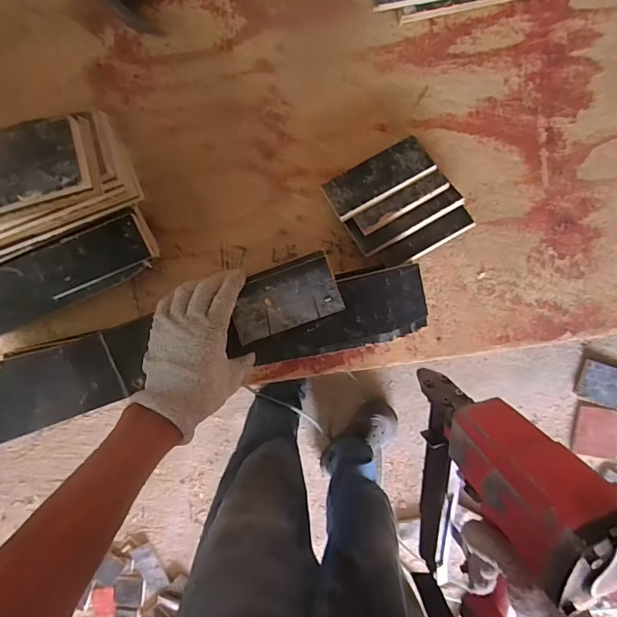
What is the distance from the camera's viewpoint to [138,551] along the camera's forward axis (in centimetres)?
134.2

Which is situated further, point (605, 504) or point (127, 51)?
point (127, 51)

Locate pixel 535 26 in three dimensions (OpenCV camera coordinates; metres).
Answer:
(0.312, -0.388, 0.580)

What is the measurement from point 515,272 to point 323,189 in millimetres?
305

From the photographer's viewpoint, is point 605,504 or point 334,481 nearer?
point 605,504

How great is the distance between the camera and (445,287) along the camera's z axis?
2.019 ft

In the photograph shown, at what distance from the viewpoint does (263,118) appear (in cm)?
58.1

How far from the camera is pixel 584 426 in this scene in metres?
1.361

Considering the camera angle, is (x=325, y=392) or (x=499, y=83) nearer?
(x=499, y=83)

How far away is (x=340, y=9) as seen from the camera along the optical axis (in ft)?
1.839

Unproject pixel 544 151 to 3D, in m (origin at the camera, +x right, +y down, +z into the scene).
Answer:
(0.335, -0.223, 0.598)

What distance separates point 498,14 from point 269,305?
0.514m

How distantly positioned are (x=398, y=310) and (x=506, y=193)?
0.792 feet

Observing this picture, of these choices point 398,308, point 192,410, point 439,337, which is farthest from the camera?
point 439,337

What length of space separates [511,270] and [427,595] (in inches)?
18.28

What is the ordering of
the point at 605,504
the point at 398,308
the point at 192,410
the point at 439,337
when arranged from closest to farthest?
the point at 605,504 → the point at 192,410 → the point at 398,308 → the point at 439,337

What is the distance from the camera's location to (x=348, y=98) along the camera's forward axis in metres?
0.581

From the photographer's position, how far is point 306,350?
1.888 ft

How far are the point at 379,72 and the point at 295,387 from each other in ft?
2.668

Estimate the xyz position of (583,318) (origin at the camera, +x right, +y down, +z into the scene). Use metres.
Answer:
(0.408, 0.015, 0.627)

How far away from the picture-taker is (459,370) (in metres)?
1.302

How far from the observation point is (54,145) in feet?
1.228

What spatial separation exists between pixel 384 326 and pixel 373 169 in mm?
217
